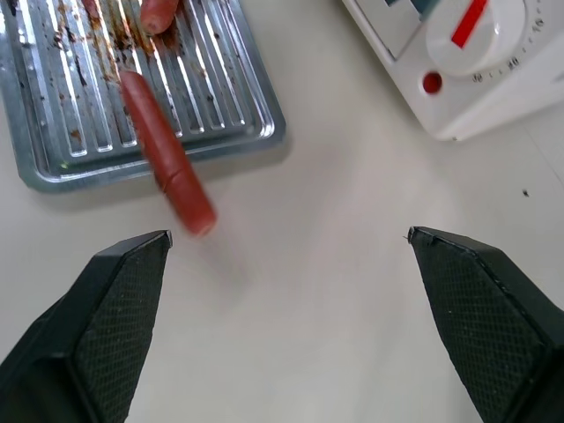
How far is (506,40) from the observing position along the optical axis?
169 mm

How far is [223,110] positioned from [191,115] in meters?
0.020

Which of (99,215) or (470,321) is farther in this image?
(99,215)

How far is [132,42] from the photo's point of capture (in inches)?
8.02

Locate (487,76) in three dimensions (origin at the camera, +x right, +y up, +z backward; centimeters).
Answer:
(11.4, 7.4, -18.7)

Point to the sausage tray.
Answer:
(133, 123)

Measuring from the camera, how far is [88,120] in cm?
18.0

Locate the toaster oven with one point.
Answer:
(458, 62)

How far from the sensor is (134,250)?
7.8 centimetres

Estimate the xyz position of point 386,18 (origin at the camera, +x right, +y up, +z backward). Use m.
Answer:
(0.071, 0.127, -0.226)

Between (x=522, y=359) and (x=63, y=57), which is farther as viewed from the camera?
(x=63, y=57)

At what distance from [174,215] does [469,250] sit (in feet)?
0.464

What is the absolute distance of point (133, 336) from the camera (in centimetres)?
7.3

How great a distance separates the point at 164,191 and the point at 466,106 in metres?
0.177

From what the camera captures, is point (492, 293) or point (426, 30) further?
point (426, 30)

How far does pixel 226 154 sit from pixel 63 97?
0.090 metres

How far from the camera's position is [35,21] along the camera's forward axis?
188 mm

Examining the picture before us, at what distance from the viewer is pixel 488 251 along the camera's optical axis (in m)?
0.074

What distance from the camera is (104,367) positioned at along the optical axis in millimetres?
62
